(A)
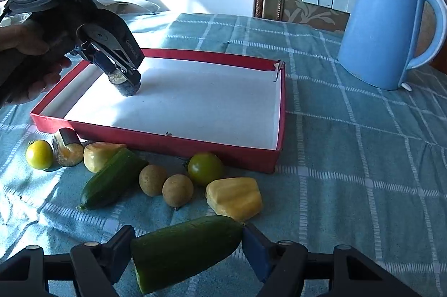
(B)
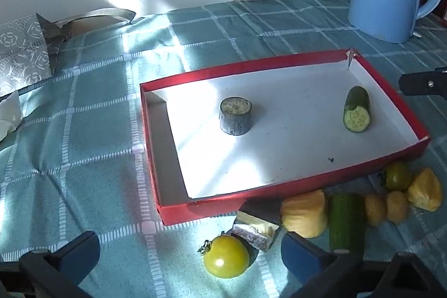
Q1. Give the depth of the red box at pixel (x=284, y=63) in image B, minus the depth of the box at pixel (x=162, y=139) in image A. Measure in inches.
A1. 3.9 in

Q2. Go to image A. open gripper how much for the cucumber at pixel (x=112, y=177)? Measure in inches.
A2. approx. 1.3 in

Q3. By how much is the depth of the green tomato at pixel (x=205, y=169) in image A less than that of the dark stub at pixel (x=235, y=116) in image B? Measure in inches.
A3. 2.0 in

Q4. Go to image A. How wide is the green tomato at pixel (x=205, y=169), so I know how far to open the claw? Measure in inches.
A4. approx. 1.3 in

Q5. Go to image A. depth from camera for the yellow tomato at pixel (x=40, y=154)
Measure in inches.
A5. approx. 10.8 in

